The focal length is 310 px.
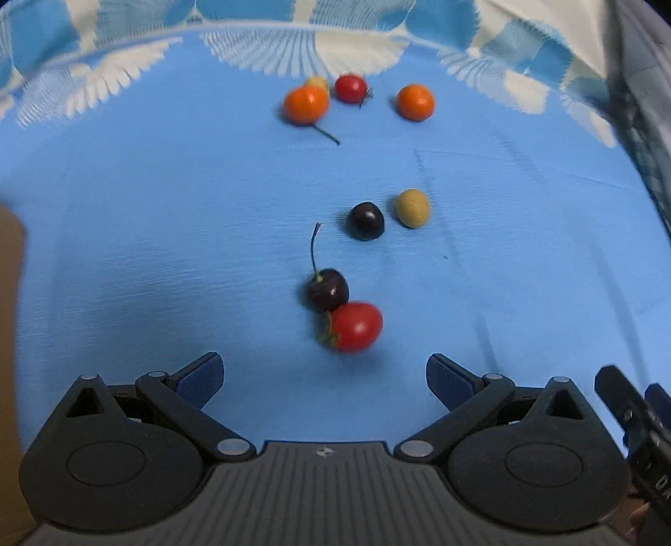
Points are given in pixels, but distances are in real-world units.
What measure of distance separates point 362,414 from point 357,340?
0.147 feet

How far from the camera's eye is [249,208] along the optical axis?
20.7 cm

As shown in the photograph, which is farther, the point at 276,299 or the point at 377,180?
the point at 377,180

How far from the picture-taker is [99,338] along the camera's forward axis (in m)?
0.157

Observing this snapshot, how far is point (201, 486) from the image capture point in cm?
4.6

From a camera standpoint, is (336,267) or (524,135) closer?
(336,267)

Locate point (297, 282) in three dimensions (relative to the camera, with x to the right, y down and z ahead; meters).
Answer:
(-0.019, 0.001, 0.194)

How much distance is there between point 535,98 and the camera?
14.52 inches

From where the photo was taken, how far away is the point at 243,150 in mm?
226

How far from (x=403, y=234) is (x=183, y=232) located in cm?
15.4

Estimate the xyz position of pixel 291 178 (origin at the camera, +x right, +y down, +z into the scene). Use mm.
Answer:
(-27, -75, 222)

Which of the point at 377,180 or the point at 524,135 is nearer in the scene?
the point at 377,180

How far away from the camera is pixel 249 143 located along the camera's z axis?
0.229m

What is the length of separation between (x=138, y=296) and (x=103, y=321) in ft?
0.100

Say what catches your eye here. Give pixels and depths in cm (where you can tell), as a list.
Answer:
- blue bedsheet [126,210]: 19.1 cm
- dark grape [366,221]: 20.1 cm
- yellow fruit [413,208]: 21.4 cm
- red tomato [355,326]: 16.7 cm
- cardboard box [9,319]
- dark cherry [328,290]: 17.7 cm

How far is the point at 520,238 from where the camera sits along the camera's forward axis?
0.241 m

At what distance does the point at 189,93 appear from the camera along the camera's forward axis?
0.795 feet

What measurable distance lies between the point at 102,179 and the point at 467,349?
0.308m
